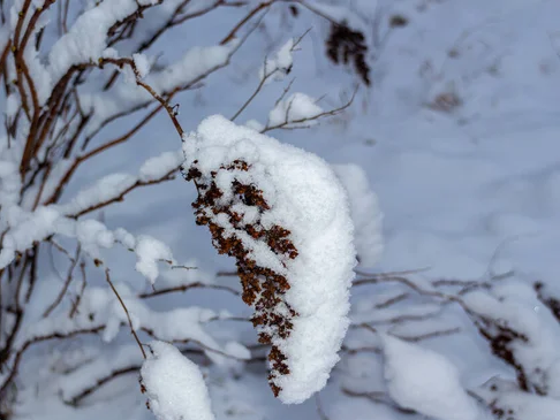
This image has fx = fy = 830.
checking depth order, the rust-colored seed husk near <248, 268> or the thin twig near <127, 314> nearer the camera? rust-colored seed husk
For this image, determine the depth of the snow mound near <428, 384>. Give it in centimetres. 73
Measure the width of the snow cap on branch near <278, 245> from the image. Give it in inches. 3
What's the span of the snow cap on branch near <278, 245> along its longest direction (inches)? 6
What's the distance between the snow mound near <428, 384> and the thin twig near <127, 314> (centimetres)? 30
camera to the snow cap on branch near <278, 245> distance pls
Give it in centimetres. 46
